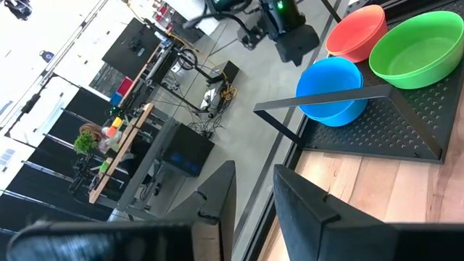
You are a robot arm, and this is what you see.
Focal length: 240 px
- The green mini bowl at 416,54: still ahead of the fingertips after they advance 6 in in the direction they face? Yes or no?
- Yes.
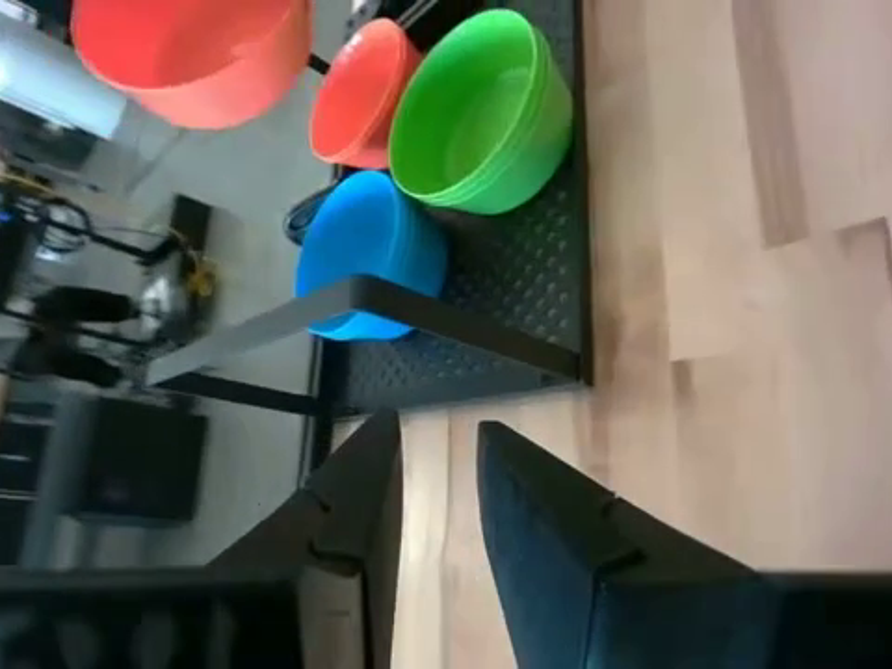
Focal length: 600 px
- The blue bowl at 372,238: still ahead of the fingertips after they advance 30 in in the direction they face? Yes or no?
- No.
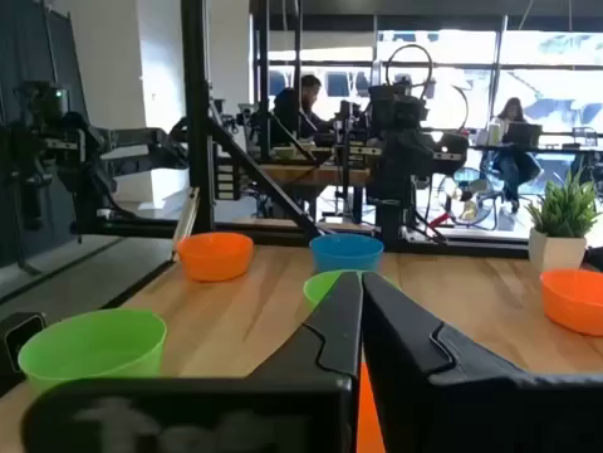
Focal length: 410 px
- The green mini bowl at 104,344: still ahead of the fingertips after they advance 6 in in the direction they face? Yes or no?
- Yes.
